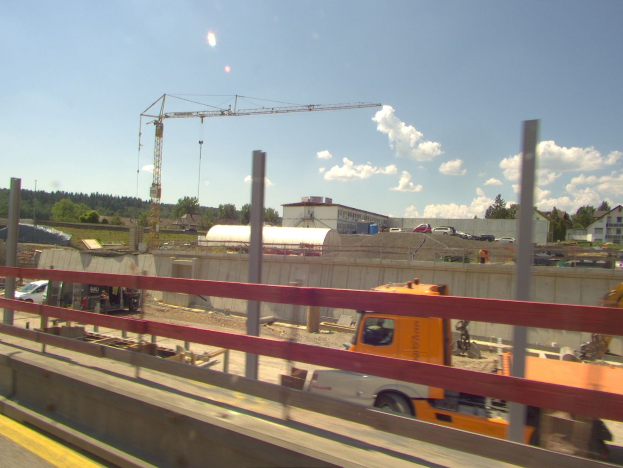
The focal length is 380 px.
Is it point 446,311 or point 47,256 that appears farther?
point 47,256

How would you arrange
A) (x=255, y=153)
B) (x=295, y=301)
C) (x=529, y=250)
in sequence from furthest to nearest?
(x=295, y=301) → (x=255, y=153) → (x=529, y=250)

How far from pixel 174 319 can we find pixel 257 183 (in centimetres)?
1921

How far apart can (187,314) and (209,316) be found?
1.90 metres

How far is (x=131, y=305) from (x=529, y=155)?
1068 inches

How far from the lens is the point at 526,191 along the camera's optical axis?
6190 mm

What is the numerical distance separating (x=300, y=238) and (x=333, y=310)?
1458 inches

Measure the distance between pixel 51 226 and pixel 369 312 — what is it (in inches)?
3397

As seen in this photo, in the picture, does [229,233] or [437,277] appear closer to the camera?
[437,277]

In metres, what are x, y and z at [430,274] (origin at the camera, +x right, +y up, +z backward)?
(8.42, -2.76, -27.68)

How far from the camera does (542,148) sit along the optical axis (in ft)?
20.0

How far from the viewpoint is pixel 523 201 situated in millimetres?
6245

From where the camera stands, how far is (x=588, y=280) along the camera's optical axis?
23.7 m

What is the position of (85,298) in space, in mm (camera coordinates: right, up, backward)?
(-13969, -3809, -22826)

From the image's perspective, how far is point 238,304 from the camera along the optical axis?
3342 centimetres

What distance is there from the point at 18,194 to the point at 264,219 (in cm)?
1000

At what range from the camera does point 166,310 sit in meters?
31.4

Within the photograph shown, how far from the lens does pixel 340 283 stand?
30594 millimetres

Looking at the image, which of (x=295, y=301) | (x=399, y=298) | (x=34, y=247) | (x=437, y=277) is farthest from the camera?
(x=34, y=247)

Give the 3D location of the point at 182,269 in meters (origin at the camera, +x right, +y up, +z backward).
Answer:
(-12.97, -3.38, -37.57)

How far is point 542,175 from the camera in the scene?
6240mm

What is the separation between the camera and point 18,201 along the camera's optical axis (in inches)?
498

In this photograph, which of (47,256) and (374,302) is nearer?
(374,302)
